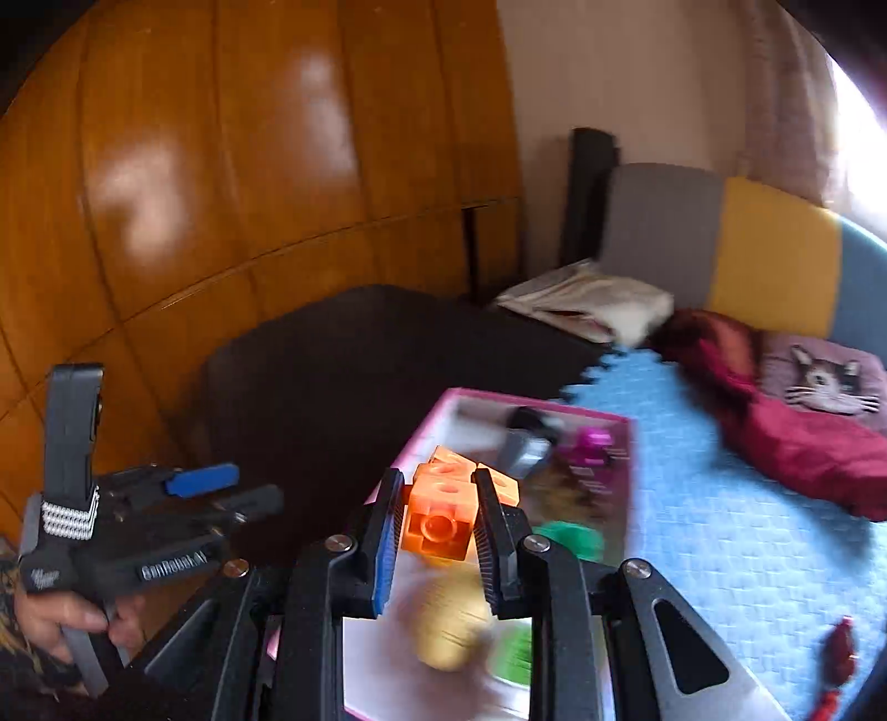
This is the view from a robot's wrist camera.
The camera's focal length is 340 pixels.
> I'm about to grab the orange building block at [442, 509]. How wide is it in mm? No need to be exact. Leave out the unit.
21
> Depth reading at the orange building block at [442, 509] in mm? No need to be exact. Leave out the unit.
100
